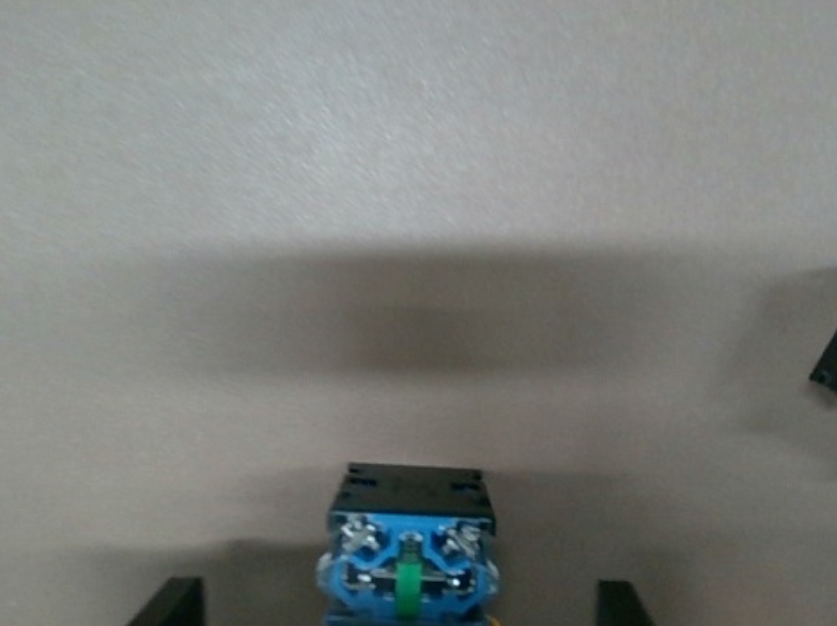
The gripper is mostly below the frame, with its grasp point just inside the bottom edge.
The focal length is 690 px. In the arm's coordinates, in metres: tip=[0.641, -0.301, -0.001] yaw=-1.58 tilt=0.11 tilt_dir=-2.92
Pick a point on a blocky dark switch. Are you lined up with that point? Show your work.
Blocky dark switch: at (406, 587)
Spot straight below the gripper: (401, 597)
Offset right in the picture ≈ 0.002 m
Offset up in the picture ≈ 0.014 m
Picture right, in the arm's axes = (cos(yaw), sin(yaw)) = (cos(-1.58), sin(-1.58)) = (-0.009, -1.000)
Picture up, in the arm's axes = (-sin(yaw), cos(yaw)) = (1.000, -0.009)
Move = offset right × picture right + offset up × picture up = 0.002 × (-0.009, -1.000) + 0.014 × (1.000, -0.009) = (0.014, -0.002) m
New position = tip + move = (0.641, -0.301) + (0.014, -0.002) = (0.655, -0.303) m
Length of the move = √(0.014² + (-0.002)²) = 0.014 m
Lined up (within 0.02 m)? 0.014 < 0.02, so yes
